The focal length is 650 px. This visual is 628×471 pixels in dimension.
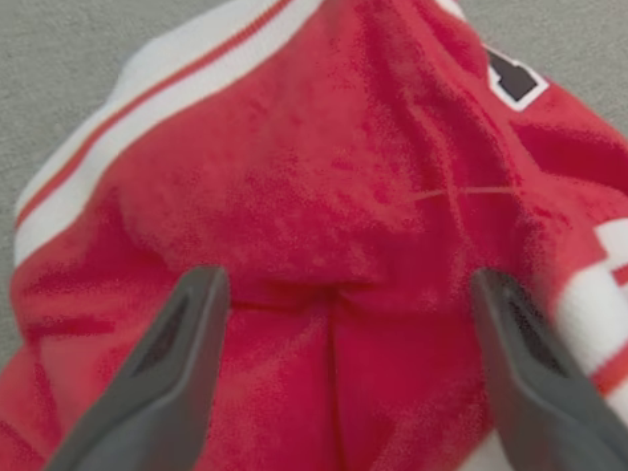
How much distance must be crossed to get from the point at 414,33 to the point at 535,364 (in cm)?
6.0

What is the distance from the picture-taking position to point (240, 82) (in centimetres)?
13.2

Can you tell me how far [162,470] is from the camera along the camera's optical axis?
78 millimetres

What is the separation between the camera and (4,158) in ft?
0.733

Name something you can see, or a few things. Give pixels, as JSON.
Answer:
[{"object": "garment", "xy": [348, 183]}]

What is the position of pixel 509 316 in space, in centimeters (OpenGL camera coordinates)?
(2.7, -1.1, -9.0)

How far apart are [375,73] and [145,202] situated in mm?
53

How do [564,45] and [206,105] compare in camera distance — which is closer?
[206,105]

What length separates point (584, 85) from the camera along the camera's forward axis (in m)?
0.299

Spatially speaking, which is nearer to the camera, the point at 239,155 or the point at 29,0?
the point at 239,155

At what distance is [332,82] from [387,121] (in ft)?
0.039

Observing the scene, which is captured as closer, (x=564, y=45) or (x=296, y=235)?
(x=296, y=235)

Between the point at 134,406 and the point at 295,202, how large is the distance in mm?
51

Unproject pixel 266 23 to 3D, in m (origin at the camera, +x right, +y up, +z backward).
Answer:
(-0.010, 0.043, -0.135)

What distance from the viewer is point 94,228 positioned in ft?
0.466

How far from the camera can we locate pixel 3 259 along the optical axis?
0.200 metres

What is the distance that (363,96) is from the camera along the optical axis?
11.6 cm

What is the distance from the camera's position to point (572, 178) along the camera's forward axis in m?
0.145
